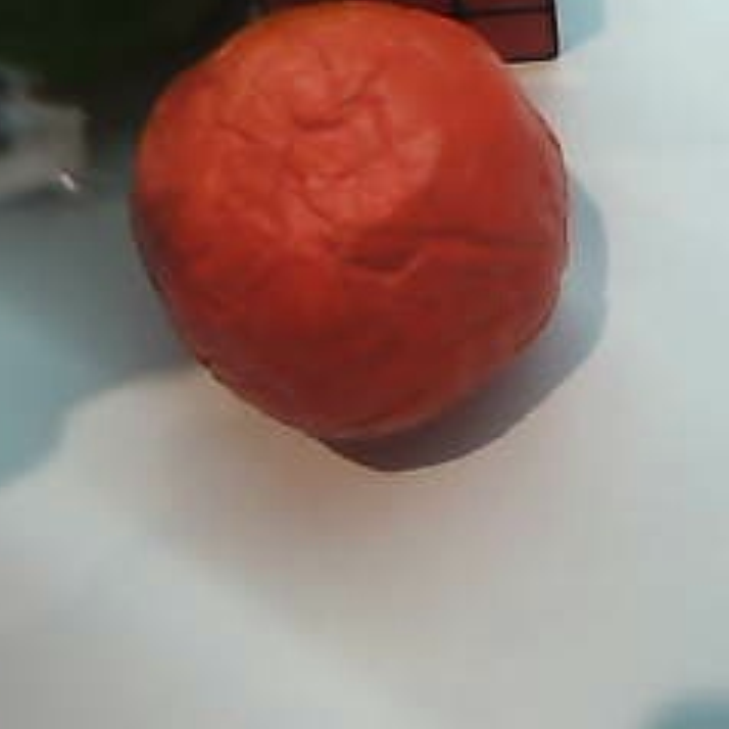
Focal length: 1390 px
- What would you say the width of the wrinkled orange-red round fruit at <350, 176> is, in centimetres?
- approx. 6.5 cm
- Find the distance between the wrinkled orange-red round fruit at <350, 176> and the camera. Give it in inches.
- approx. 8.1 in
